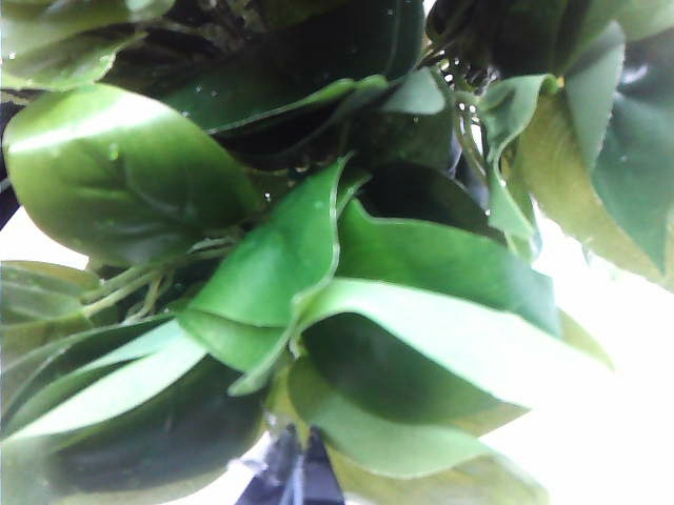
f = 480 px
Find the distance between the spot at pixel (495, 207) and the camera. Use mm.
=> It's about 100 millimeters away.
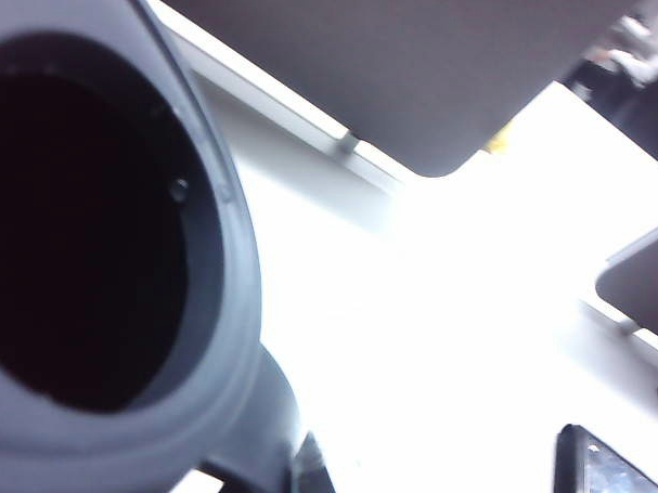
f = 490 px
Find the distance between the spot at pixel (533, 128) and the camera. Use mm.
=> It's about 857 millimeters away.
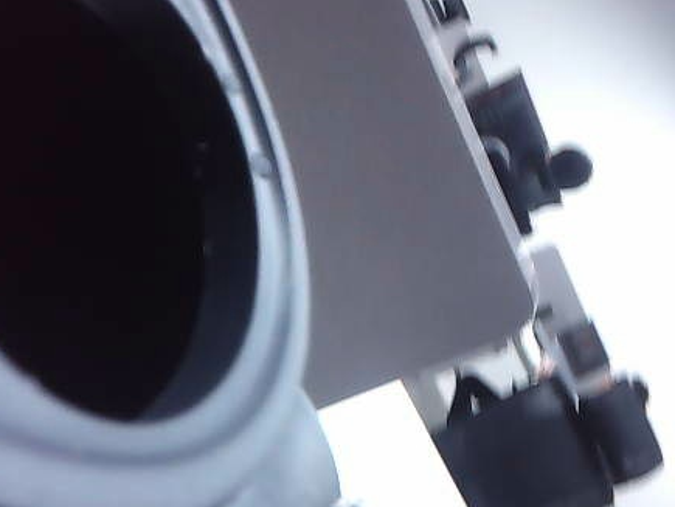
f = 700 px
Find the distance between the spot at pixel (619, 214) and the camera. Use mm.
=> It's about 4072 millimeters away.
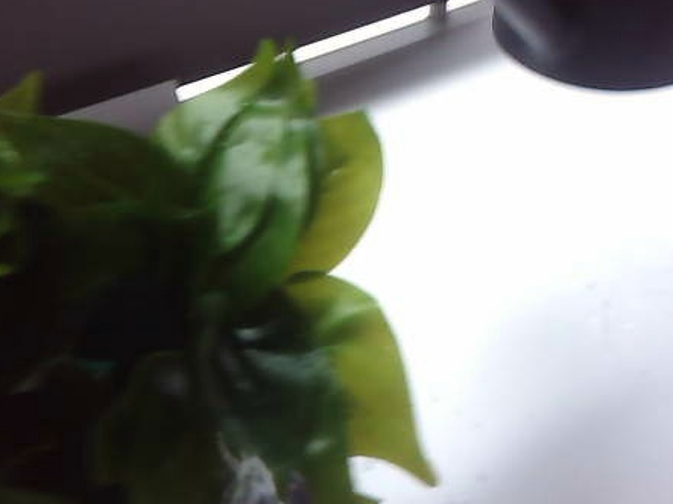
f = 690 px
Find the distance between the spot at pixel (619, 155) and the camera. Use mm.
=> It's about 580 millimeters away.
